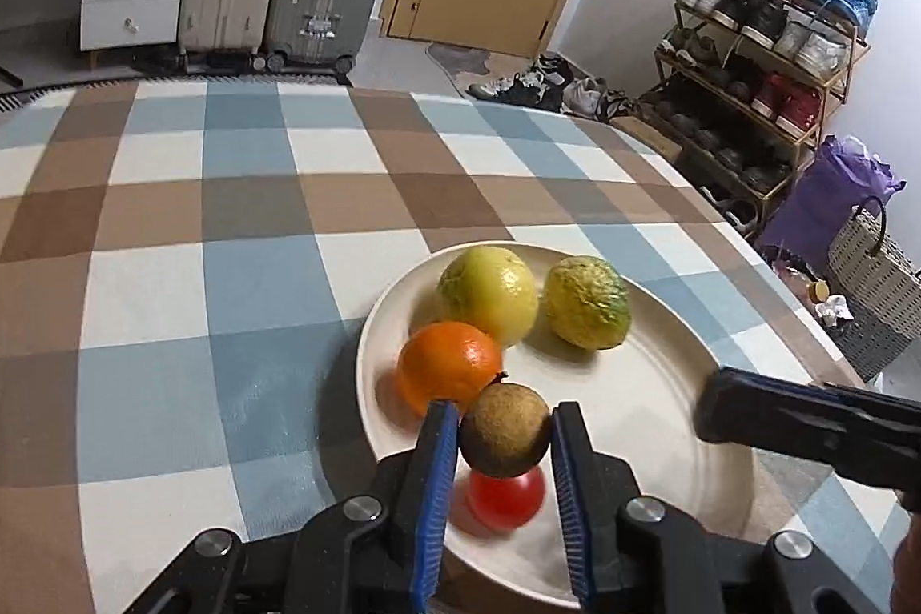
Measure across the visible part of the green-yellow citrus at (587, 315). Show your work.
True span ~ 5.0 cm
Edge pixels: (587, 256), (587, 352)
Span in pixels = 352 - 256 = 96 px
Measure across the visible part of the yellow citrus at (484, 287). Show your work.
True span ~ 4.6 cm
Edge pixels: (447, 268), (537, 315)
Span in pixels = sqrt((537 - 447)**2 + (315 - 268)**2) = 102 px
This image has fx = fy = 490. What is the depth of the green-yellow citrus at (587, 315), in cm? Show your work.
Depth = focal length * true span / span in pixels = 490 * 5.0 / 96 = 25.5 cm
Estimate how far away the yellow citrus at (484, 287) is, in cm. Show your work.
Depth = focal length * true span / span in pixels = 490 * 4.6 / 102 = 22.1 cm
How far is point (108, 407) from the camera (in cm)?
14.8
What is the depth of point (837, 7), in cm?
108.2
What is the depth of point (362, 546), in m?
0.076
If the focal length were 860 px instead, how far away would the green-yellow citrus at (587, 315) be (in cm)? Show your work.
Depth = focal length * true span / span in pixels = 860 * 5.0 / 96 = 44.8 cm
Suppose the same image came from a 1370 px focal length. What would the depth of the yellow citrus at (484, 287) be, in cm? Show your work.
Depth = focal length * true span / span in pixels = 1370 * 4.6 / 102 = 61.8 cm
